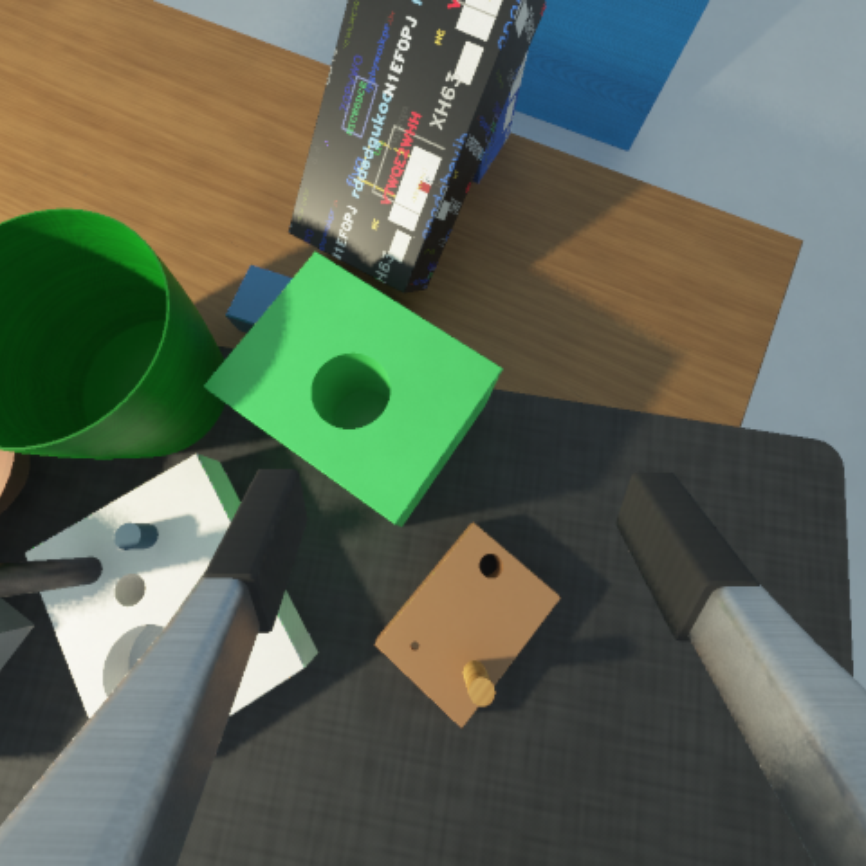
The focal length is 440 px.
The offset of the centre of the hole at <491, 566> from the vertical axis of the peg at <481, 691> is 5.1 cm.
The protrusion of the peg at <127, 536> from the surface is 1.4 cm.
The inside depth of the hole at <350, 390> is 5.4 cm.
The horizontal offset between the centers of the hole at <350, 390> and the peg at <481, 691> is 14.2 cm.
